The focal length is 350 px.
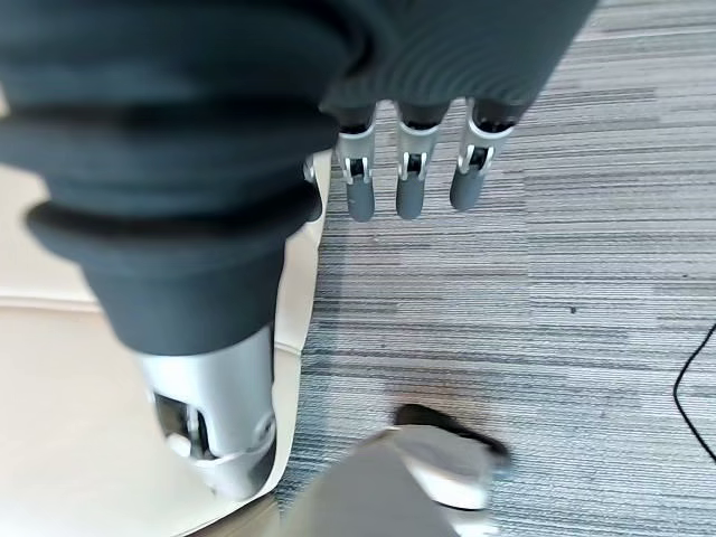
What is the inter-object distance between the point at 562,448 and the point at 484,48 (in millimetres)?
626

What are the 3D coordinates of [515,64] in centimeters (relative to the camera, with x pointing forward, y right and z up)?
(7.4, 3.6, 4.6)

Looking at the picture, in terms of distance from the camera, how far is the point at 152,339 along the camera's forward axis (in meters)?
0.06

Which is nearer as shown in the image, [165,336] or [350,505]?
[165,336]

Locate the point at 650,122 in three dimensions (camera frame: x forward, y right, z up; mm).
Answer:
(634, 554, 291)

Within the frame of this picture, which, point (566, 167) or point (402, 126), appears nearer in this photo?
point (402, 126)

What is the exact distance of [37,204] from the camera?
0.05 meters

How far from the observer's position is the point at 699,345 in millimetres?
530

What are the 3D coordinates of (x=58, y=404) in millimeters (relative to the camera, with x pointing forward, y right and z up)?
(283, -227, -96)

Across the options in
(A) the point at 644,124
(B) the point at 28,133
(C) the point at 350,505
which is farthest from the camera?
(A) the point at 644,124

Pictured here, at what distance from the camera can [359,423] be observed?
0.59 meters

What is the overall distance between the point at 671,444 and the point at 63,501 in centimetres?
73.0

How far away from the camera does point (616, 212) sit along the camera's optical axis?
606mm

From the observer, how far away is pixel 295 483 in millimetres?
587

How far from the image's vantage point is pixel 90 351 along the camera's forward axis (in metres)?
0.29

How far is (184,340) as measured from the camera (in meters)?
0.06

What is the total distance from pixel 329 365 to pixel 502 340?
297mm

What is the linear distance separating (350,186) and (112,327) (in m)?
0.14

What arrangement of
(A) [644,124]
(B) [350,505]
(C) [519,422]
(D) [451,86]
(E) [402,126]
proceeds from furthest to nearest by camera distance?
1. (A) [644,124]
2. (C) [519,422]
3. (B) [350,505]
4. (E) [402,126]
5. (D) [451,86]

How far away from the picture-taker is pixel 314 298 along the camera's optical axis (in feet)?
2.22

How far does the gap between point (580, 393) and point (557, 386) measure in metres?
0.03

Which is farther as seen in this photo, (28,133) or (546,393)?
(546,393)

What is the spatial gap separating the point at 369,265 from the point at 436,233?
139mm
